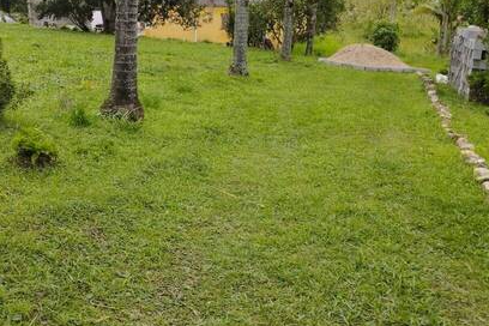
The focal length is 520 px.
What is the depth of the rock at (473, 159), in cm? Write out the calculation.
Endpoints: (460, 151), (486, 166)
Physical size: about 33.1 cm
Size in pixels = sqrt((486 - 460)^2 + (166 - 151)^2) = 30 px
Distance = focal length * physical size / size in pixels = 520 * 33.1 / 30 = 573.7 cm
